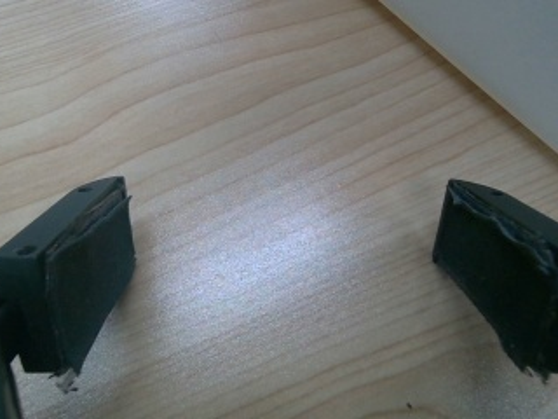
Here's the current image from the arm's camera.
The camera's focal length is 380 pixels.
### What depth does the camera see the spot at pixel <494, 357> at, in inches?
roughly 5.0 inches

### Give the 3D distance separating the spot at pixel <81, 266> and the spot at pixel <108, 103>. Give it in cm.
roughly 10.0 centimetres

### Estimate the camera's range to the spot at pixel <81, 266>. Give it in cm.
roughly 7.8 centimetres

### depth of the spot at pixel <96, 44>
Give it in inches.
roughly 6.6 inches

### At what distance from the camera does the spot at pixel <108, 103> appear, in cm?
roughly 15.5 centimetres

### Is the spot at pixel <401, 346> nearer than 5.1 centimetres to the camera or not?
no

